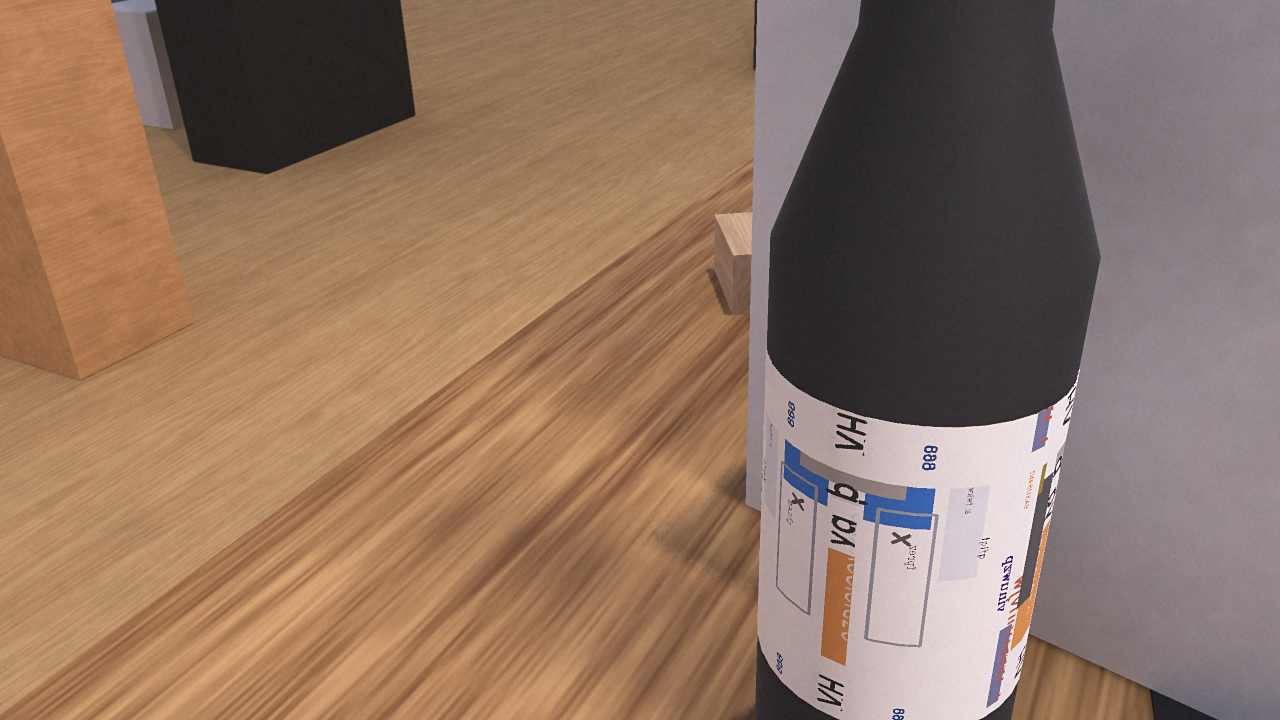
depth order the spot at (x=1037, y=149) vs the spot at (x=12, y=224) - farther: the spot at (x=12, y=224)
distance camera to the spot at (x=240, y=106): 102 in
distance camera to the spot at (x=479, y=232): 88 in
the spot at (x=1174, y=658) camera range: 11 in
